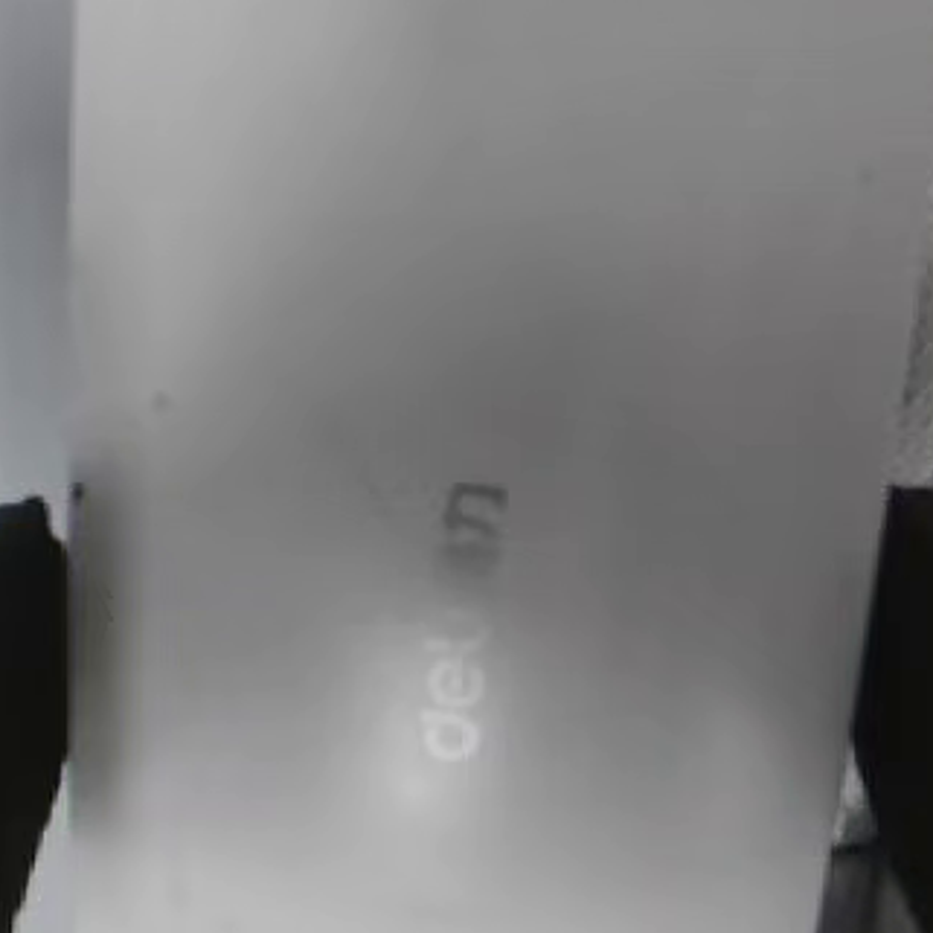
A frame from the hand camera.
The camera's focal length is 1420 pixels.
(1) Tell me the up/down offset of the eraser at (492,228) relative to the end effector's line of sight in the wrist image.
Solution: 3.4 cm up
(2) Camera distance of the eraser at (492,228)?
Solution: 10.5 cm
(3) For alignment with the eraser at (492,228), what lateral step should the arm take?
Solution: 0.3 cm to the right
